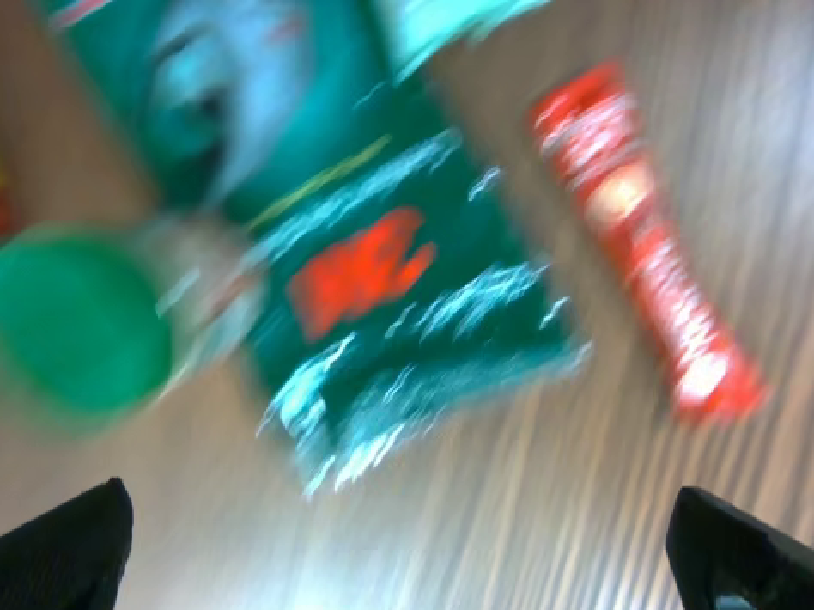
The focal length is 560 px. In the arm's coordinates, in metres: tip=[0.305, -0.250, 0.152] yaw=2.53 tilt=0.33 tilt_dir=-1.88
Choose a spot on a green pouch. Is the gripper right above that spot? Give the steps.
Green pouch: pixel (406, 282)
Where the gripper would land: (438, 347)
Offset right in the picture: about -0.014 m
Offset up in the picture: about 0.029 m
Picture right, in the arm's axes = (cos(yaw), sin(yaw)) = (cos(2.53), sin(2.53)) = (-0.819, 0.574)
Picture up, in the arm's axes = (-sin(yaw), cos(yaw)) = (-0.574, -0.819)
Move = offset right * picture right + offset up * picture up = -0.014 * (-0.819, 0.574) + 0.029 * (-0.574, -0.819) = (-0.005, -0.032) m
Target = tip + move = (0.305, -0.250) + (-0.005, -0.032) = (0.300, -0.282) m
Distance to move = sqrt((-0.005)^2 + (-0.032)^2) = 0.032 m
Lined up (within 0.02 m)? 0.032 >= 0.02, so no
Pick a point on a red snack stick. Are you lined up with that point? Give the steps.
Red snack stick: pixel (644, 241)
Where the gripper would land: (438, 347)
Offset right in the picture: about 0.087 m
Offset up in the picture: about 0.048 m
Picture right, in the arm's axes = (cos(yaw), sin(yaw)) = (cos(2.53), sin(2.53)) = (-0.819, 0.574)
Picture up, in the arm's axes = (-sin(yaw), cos(yaw)) = (-0.574, -0.819)
Move = offset right * picture right + offset up * picture up = 0.087 * (-0.819, 0.574) + 0.048 * (-0.574, -0.819) = (-0.099, 0.011) m
Target = tip + move = (0.305, -0.250) + (-0.099, 0.011) = (0.206, -0.239) m
Distance to move = sqrt((-0.099)^2 + 0.011^2) = 0.100 m
Lined up (within 0.02 m)? 0.100 >= 0.02, so no
